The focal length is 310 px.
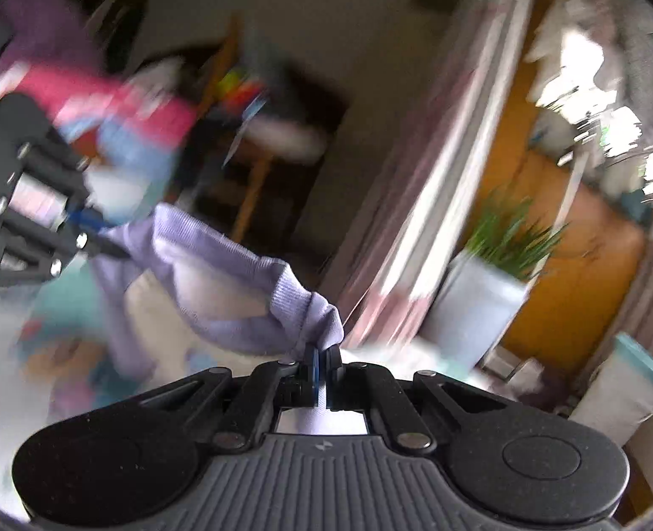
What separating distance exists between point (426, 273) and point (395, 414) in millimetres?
791

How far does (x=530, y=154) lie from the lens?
1.129m

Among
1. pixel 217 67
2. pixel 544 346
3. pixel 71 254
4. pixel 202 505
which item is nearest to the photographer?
pixel 202 505

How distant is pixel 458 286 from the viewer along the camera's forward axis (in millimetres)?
1071

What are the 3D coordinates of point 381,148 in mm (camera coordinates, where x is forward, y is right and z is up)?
(1246, 232, 494)

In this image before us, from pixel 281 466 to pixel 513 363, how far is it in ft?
4.558

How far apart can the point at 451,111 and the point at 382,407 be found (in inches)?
26.65

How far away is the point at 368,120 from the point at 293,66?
581 millimetres

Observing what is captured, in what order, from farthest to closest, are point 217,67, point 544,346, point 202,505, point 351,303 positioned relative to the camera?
point 544,346 → point 217,67 → point 351,303 → point 202,505

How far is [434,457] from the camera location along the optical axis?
0.051m

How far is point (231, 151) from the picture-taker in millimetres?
1021

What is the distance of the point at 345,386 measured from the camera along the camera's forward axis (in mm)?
96

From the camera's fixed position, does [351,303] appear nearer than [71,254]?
No

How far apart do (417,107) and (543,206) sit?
91.5 centimetres

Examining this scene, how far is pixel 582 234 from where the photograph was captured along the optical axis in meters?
1.104

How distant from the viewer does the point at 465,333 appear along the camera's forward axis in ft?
3.476

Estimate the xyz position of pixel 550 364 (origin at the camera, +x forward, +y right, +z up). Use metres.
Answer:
(1.220, 1.124, -0.482)

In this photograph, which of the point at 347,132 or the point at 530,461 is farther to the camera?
the point at 347,132

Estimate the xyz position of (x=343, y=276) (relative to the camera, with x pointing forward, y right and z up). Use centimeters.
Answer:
(65.7, 3.5, -2.2)

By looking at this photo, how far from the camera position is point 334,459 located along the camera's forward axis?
5.0cm

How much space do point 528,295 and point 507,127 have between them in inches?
30.43

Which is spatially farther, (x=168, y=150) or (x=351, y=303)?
(x=168, y=150)

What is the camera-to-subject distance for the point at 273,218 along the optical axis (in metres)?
1.398
